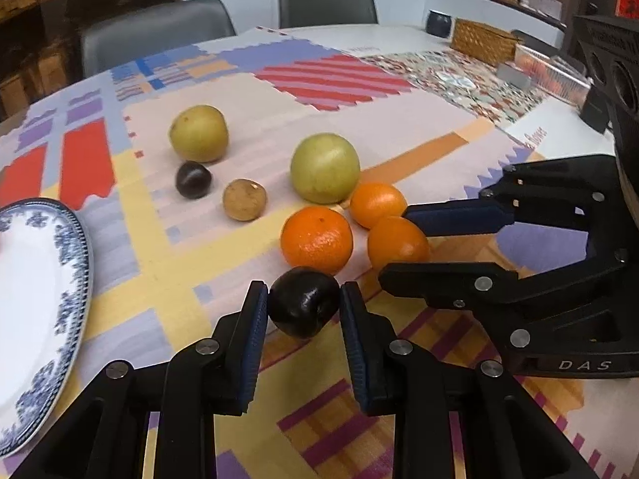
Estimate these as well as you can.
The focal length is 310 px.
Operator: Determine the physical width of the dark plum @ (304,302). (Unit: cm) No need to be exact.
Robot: ~3 centimetres.
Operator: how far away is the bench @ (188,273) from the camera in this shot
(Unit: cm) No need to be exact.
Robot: ~17 centimetres.
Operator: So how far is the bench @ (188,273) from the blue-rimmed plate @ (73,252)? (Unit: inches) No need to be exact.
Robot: ~3 inches.
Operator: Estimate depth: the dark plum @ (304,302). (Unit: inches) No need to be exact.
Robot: ~4 inches.
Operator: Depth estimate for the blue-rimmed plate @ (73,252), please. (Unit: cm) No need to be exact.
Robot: ~16 centimetres.
